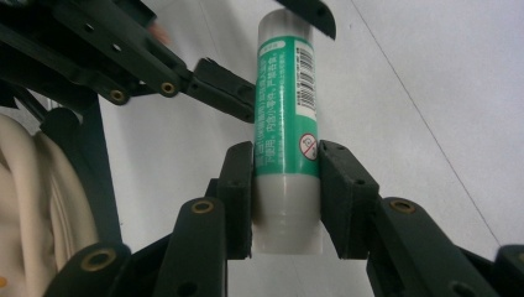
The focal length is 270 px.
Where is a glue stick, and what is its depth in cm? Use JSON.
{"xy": [286, 194], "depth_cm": 7.7}
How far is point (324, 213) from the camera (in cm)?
8.2
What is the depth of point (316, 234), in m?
0.08
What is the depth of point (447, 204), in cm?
12.7
